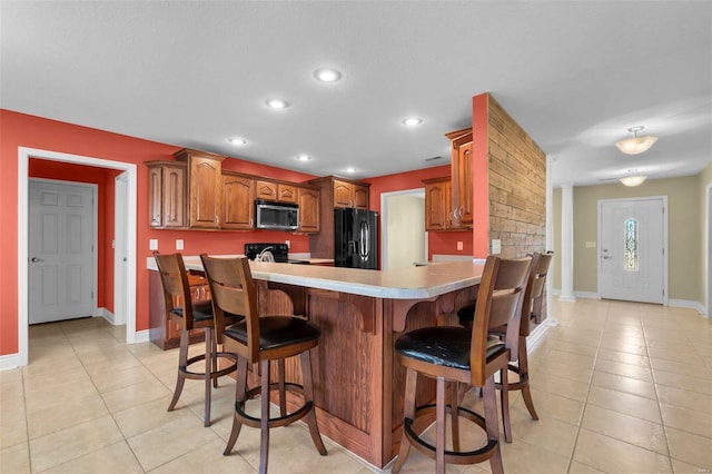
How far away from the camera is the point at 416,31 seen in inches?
73.6

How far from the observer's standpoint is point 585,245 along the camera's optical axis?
269 inches

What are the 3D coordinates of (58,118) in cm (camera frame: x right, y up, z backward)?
(-293, 117, -319)

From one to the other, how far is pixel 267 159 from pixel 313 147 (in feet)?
3.17

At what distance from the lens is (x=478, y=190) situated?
2.65 meters

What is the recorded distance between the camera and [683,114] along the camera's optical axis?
3062 mm

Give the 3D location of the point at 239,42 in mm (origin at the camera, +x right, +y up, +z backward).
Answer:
(-712, 1189, -1986)

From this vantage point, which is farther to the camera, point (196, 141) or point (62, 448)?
point (196, 141)

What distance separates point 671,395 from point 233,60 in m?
3.98

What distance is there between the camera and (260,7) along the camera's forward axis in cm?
169

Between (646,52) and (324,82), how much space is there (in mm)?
2145

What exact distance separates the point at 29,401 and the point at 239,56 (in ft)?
9.30

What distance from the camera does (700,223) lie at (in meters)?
5.52

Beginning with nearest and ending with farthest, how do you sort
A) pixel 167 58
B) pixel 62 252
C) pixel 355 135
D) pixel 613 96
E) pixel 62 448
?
pixel 62 448 → pixel 167 58 → pixel 613 96 → pixel 355 135 → pixel 62 252

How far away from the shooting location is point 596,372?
2875 mm

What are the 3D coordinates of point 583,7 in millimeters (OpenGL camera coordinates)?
(1171, 1182, -1669)

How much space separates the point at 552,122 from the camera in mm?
3275

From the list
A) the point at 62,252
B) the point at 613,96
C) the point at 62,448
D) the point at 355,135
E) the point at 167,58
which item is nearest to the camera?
the point at 62,448

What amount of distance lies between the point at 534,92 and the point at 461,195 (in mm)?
997

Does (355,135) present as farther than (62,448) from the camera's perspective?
Yes

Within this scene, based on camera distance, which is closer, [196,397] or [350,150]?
[196,397]

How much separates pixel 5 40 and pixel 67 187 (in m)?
3.31

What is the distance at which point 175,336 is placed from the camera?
3500mm
